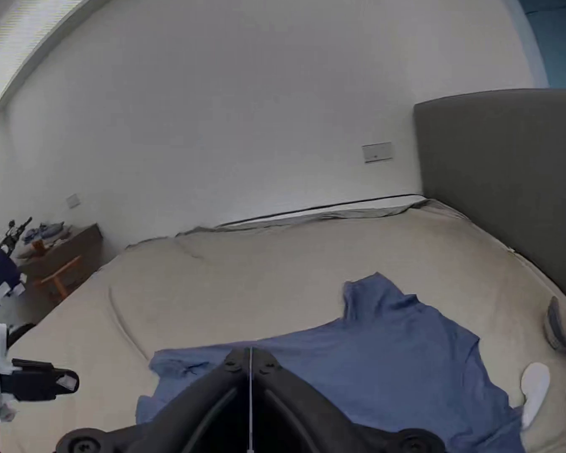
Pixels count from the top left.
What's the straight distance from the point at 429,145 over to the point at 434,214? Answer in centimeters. 39.2 centimetres
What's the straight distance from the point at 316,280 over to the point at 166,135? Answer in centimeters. 118.9 centimetres
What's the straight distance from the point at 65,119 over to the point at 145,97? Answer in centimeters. 78.9 centimetres
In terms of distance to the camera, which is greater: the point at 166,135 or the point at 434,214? the point at 166,135
